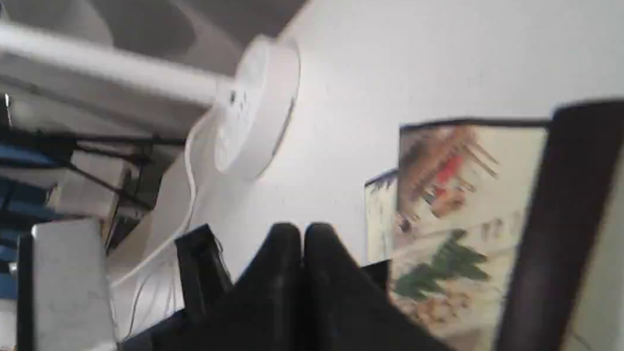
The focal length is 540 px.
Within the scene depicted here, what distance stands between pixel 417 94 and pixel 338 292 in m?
0.213

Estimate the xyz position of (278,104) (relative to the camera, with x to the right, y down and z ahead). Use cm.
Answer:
(-2.9, -6.0, 45.2)

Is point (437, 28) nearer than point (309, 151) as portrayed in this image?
Yes

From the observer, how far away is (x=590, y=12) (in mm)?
193

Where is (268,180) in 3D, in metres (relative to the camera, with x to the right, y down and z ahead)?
(-0.038, 0.005, 0.468)

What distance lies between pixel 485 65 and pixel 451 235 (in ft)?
0.250

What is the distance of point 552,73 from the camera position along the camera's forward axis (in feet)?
0.662

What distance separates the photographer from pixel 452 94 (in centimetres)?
25.6

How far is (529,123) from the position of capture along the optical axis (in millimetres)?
206

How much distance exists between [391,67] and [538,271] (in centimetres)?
16.6

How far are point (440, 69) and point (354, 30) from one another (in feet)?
0.436

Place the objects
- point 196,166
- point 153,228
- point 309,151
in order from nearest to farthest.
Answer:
point 309,151 < point 196,166 < point 153,228

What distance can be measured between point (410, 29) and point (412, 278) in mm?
147

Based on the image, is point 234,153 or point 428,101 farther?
point 234,153

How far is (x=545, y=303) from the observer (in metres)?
0.180

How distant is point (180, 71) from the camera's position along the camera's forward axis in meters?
0.508

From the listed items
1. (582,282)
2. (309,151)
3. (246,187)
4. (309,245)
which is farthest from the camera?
(246,187)

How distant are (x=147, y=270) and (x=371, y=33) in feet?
2.172

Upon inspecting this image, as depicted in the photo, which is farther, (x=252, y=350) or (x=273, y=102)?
(x=273, y=102)

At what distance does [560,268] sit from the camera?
17.8 centimetres

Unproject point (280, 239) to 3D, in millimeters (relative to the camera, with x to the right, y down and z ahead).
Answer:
(-6, 12, 108)

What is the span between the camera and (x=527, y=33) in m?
0.220

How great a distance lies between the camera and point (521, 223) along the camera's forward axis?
0.647 ft
